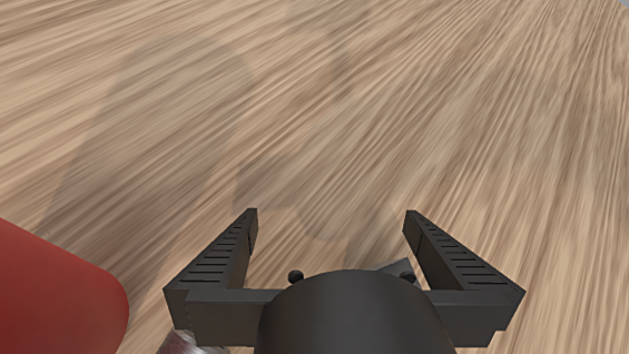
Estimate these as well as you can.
Prompt: How far is the surface at x=426, y=184 away from the surface at x=7, y=50 in cm? Spell it out.
Response: thirty centimetres

Prompt: Which one's nearer, the surface at x=471, y=143 or the surface at x=413, y=176?
Response: the surface at x=413, y=176

Prompt: depth of the surface at x=265, y=18 relative to the surface at x=117, y=51, how much more
(Unit: cm) Spell it out.
Response: five centimetres

